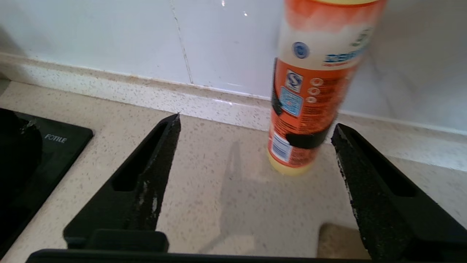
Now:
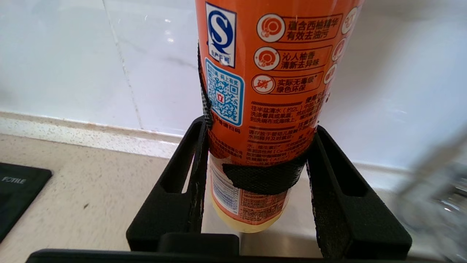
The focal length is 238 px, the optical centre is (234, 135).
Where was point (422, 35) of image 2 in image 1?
out of view
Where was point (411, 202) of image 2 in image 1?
out of view
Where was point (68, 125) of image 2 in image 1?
[108, 77]
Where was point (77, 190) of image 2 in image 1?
[118, 154]
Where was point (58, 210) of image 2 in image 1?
[97, 176]
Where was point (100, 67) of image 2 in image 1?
out of view
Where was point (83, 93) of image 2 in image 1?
[120, 34]
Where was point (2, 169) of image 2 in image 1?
[46, 126]
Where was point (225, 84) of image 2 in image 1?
moved
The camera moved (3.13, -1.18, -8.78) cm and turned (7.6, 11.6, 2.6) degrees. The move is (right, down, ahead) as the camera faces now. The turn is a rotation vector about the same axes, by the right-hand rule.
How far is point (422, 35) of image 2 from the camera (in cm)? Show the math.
In image 1: out of view, so can't triangulate
Depth ≈ 21.4 cm
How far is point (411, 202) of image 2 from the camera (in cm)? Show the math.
In image 1: out of view, so can't triangulate
Depth ≈ 34.4 cm
